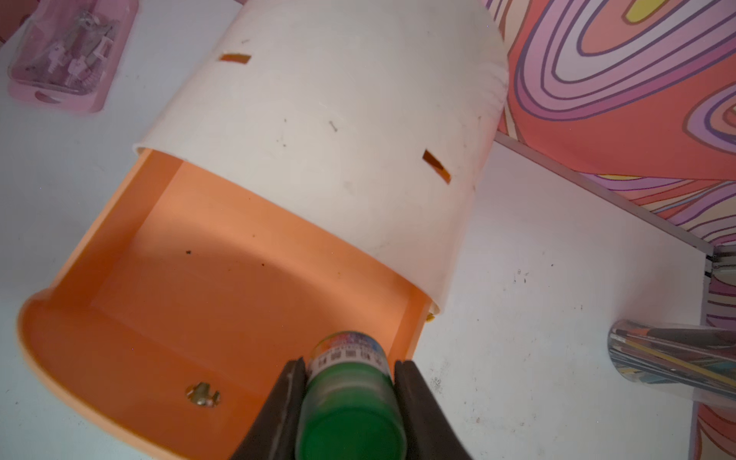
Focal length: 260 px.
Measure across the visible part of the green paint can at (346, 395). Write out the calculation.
Actual size ≈ 2.6 cm
Edges: (304, 395), (395, 395)
Size in the image = 395 - 304 = 91 px
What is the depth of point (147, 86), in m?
0.372
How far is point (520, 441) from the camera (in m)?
0.346
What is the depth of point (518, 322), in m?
0.377
